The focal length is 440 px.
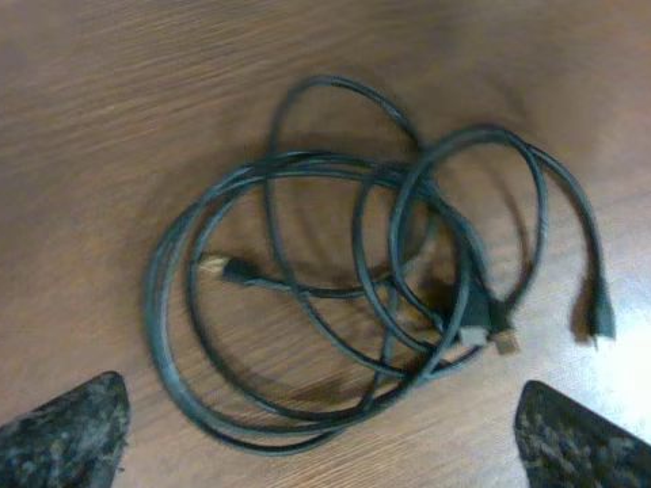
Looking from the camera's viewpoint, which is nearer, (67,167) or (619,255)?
(67,167)

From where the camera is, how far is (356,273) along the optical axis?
10.86 inches

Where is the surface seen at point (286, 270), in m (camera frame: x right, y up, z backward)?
(-0.023, -0.016, -0.267)

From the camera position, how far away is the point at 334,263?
0.903 ft

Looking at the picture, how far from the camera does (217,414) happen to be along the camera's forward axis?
0.260 m

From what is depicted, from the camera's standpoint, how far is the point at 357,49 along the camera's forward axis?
29.2 cm

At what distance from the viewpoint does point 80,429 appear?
2.98 inches

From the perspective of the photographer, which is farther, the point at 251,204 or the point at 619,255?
the point at 619,255

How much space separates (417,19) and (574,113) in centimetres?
12.7

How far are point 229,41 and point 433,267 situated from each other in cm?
19.6

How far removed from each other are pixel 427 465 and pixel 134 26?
0.331 metres

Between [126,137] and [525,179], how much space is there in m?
0.259

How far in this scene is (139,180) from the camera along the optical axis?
26.9 centimetres

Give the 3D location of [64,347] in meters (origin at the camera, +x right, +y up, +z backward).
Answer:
(-0.151, -0.060, -0.256)

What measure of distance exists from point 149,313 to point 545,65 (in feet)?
1.017

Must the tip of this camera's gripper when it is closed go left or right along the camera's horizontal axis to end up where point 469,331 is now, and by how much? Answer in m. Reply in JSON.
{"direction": "right", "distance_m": 0.086}

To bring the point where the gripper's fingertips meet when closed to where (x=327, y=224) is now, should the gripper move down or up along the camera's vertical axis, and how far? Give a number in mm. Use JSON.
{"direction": "up", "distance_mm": 46}

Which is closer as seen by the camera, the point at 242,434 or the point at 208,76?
the point at 242,434

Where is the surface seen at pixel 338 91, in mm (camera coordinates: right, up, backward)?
(8, 100, -287)

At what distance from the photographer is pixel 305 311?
0.873ft

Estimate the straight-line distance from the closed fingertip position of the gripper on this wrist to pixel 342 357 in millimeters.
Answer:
179

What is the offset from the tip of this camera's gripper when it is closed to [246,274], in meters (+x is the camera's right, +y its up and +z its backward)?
(-0.048, 0.015, -0.173)

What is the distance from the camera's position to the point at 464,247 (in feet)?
0.896

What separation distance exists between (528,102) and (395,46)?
99 mm

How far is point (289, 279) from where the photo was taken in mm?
266
